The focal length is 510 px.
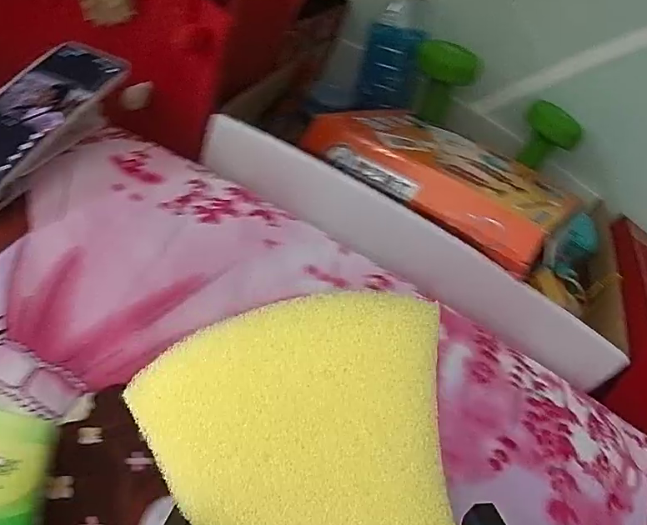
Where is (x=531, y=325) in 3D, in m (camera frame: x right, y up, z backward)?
(0.176, -0.048, -0.409)

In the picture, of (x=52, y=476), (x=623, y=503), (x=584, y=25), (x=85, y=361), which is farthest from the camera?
(x=584, y=25)

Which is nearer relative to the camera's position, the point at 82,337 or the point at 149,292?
the point at 82,337

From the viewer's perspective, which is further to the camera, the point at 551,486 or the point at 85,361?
the point at 551,486

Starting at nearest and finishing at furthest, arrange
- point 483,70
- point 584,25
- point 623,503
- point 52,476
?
point 52,476 → point 623,503 → point 584,25 → point 483,70

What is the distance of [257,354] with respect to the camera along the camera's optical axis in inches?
4.36

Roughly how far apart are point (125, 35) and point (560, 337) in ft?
1.51

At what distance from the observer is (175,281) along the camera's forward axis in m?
0.32

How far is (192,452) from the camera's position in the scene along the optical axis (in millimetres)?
105

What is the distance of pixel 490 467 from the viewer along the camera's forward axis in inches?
12.11

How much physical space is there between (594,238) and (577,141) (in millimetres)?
125

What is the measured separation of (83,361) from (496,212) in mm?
317

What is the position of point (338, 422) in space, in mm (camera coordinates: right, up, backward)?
(3, -33, -101)

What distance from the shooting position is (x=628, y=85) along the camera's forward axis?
0.54m

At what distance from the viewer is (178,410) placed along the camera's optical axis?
0.11m

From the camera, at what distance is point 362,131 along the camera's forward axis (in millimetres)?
472

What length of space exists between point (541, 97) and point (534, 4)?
0.410 ft

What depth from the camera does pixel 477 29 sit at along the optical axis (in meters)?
0.57

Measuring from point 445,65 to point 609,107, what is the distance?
225 mm

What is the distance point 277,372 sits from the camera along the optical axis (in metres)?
0.11

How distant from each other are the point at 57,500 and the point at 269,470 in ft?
0.55

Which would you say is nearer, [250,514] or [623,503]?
[250,514]

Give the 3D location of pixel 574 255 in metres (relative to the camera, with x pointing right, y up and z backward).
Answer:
(0.297, 0.021, -0.565)
